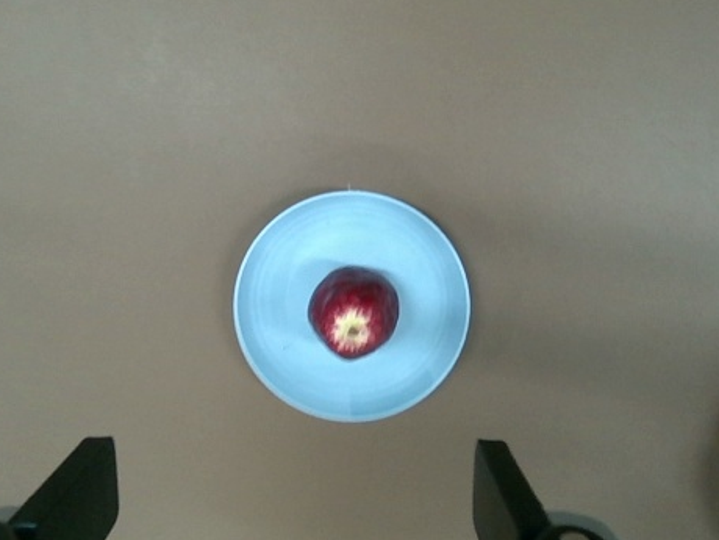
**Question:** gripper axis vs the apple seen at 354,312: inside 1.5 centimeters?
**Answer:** No

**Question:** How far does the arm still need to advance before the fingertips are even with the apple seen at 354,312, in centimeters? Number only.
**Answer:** 29.1

